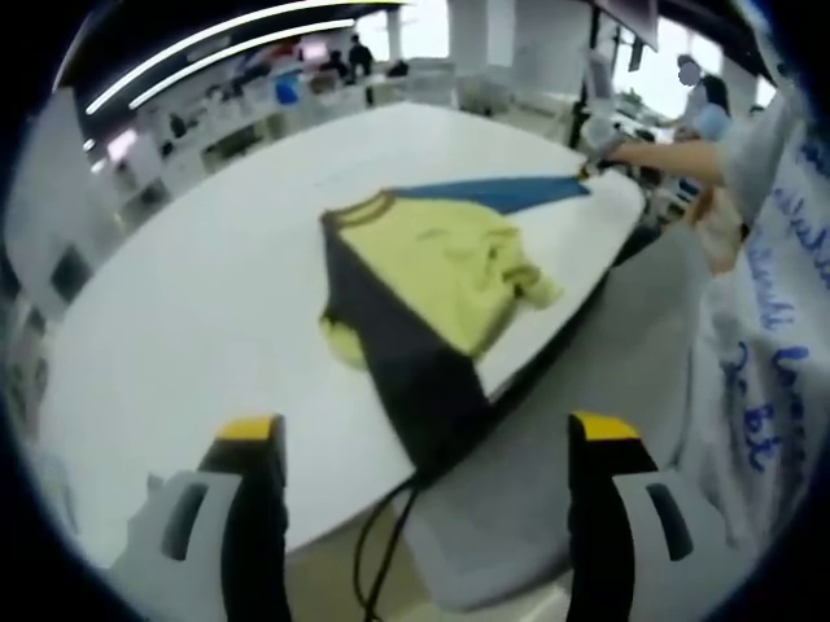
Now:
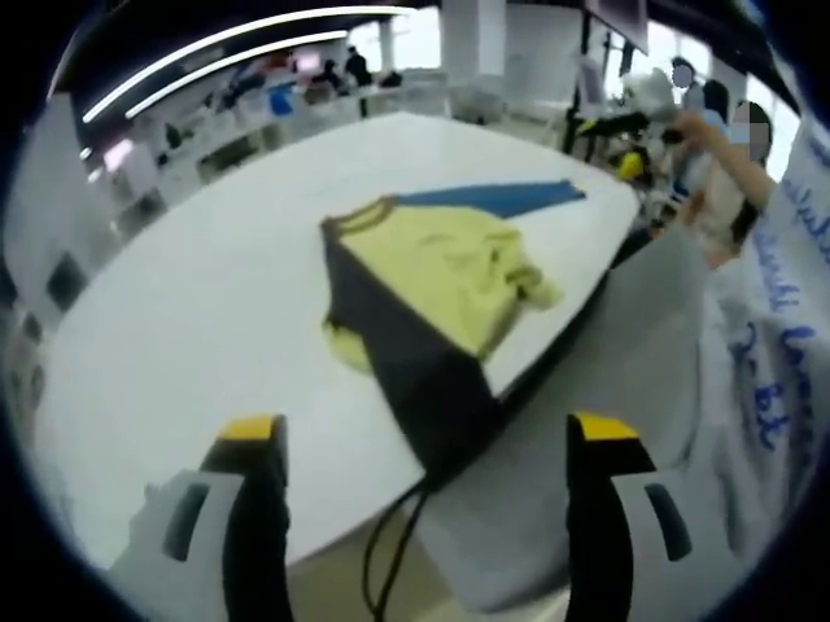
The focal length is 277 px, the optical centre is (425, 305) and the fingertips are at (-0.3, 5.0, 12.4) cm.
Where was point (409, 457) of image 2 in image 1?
[400, 454]
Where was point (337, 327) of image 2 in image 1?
[334, 322]
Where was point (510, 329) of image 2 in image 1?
[505, 328]
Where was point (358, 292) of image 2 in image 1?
[356, 287]
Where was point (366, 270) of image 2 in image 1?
[364, 265]
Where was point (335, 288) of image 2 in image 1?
[333, 283]
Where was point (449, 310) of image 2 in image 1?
[445, 307]
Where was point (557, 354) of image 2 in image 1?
[552, 353]
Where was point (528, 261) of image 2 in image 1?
[526, 259]
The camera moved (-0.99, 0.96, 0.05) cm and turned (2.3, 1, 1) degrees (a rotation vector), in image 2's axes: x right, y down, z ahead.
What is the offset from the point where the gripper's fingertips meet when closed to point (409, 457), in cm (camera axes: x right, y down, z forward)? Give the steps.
Match in image 1: (400, 454)
Lens distortion: too large to triangulate
Depth by eye ≈ 22.6 cm
Right of the camera ≈ -1.4 cm
Down from the camera ≈ 13.9 cm
Offset = (right, down, depth) - fingertips = (-1.4, 13.9, 22.6) - (-0.3, 5.0, 12.4) = (-1.1, 8.9, 10.2) cm
Between the fingers? no
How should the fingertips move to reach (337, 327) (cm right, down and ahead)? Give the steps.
Match in image 1: (334, 322)
Lens distortion: small
Corrected for the turn = (334, 322) rotated by (-2.3, -1, -1) degrees = (329, 335)
Parallax in x = 329 - 337 = -8 px, too small to triangulate
Depth by eye ≈ 31.3 cm
Right of the camera ≈ -10.3 cm
Down from the camera ≈ 2.6 cm
Offset = (right, down, depth) - fingertips = (-10.3, 2.6, 31.3) - (-0.3, 5.0, 12.4) = (-10.0, -2.4, 18.9) cm
Between the fingers? no
